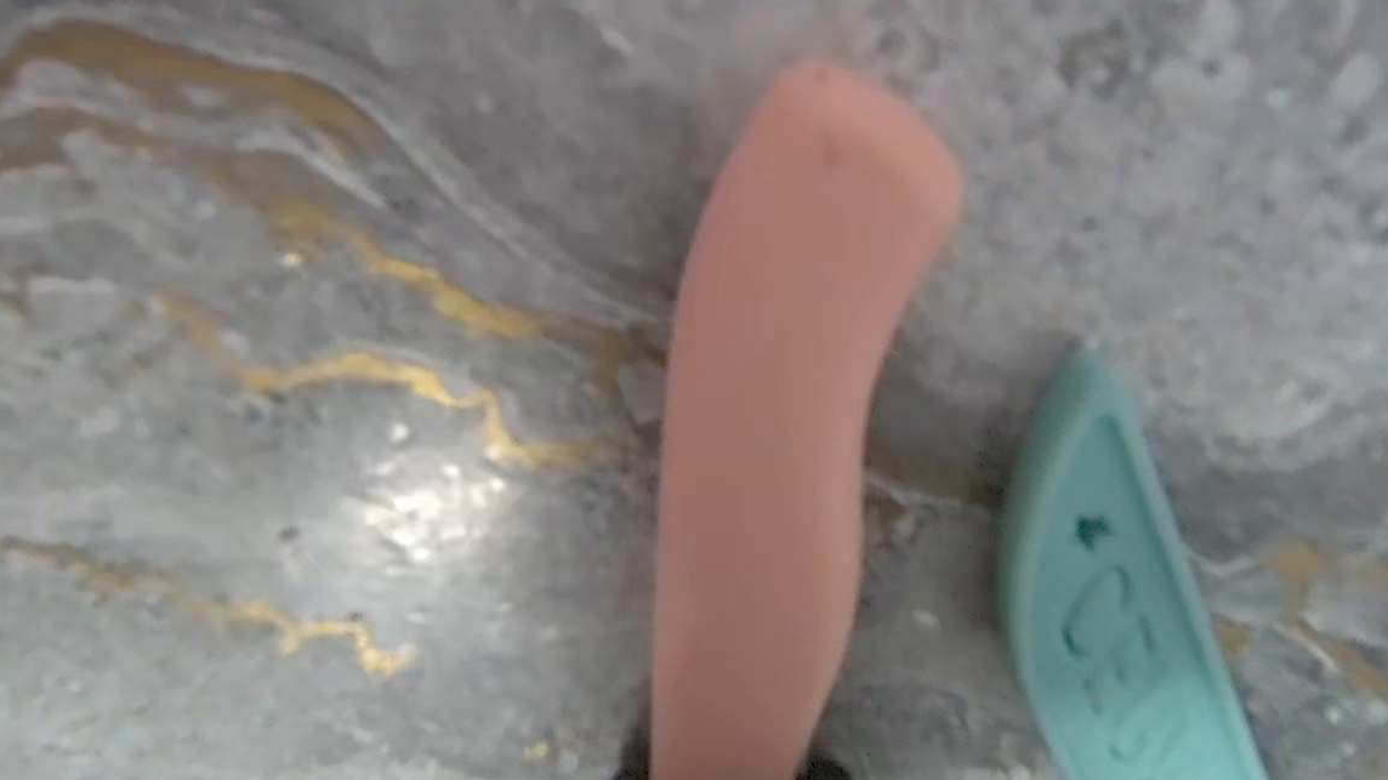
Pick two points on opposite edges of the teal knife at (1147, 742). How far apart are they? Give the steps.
True span ≈ 1.9 cm
Endpoints: (1061, 774), (1242, 709)
Apparent span = √((1242 − 1061)² + (774 − 709)²) = 192 px
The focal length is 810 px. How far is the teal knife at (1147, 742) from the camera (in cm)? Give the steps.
Depth = focal length × true span ÷ apparent span = 810 × 1.9 ÷ 192 = 8.0 cm
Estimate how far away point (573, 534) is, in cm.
8.0
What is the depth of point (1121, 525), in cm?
7.5
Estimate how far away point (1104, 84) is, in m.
0.07
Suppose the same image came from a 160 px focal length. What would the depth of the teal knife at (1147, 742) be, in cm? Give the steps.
Depth = focal length × true span ÷ apparent span = 160 × 1.9 ÷ 192 = 1.6 cm
